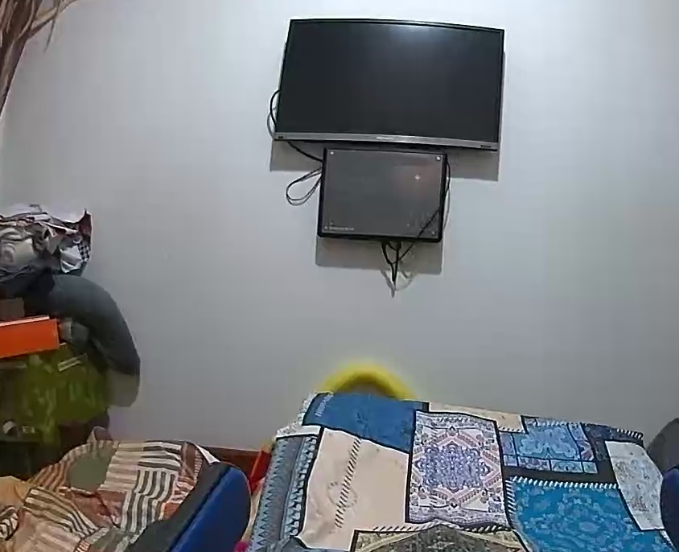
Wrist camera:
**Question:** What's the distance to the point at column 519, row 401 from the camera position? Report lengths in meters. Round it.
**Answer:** 1.6 m

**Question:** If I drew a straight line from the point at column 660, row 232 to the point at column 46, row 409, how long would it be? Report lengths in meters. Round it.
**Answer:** 2.2 m

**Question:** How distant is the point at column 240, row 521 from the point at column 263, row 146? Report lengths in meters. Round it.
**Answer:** 1.6 m

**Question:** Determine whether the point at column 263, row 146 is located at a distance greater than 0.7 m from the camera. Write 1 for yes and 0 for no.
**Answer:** 1

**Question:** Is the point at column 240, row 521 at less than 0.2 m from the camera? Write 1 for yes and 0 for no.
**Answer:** 1

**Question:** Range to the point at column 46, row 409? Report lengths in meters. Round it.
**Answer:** 1.3 m

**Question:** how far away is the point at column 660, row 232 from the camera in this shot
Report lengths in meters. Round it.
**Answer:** 1.5 m

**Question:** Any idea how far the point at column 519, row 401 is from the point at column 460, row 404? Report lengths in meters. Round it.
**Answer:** 0.2 m

